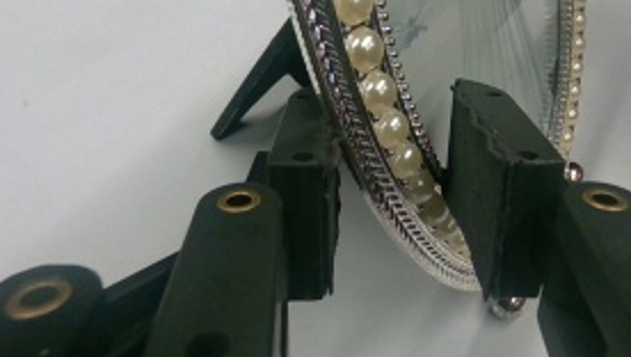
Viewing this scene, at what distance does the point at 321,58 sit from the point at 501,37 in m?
0.067

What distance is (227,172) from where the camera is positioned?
19.2 centimetres

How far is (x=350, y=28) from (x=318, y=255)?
0.121 ft

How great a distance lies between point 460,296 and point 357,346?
0.037 meters

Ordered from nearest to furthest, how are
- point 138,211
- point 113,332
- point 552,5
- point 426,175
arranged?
point 113,332 < point 426,175 < point 552,5 < point 138,211

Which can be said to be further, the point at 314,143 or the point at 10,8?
the point at 10,8

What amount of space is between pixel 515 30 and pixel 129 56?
17.8 centimetres

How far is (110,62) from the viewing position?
234mm

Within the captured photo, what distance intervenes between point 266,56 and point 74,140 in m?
0.086

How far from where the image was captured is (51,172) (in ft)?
0.642

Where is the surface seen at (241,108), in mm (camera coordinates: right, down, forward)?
(-28, -27, 194)

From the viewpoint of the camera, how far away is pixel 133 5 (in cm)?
26.3

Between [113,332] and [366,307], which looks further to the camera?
[366,307]

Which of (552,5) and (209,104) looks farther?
(209,104)

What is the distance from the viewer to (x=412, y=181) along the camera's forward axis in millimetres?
90

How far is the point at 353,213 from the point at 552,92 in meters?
0.079

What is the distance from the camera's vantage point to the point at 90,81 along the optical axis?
226 millimetres

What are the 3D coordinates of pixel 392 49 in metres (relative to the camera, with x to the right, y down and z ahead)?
(0.013, -0.022, 0.083)

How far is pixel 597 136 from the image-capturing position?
196 mm

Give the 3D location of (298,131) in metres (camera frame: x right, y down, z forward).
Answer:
(-0.003, -0.008, 0.087)

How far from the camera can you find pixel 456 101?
3.76 inches

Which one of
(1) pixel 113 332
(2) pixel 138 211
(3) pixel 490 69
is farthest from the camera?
(2) pixel 138 211

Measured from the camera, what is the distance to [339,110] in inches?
3.23
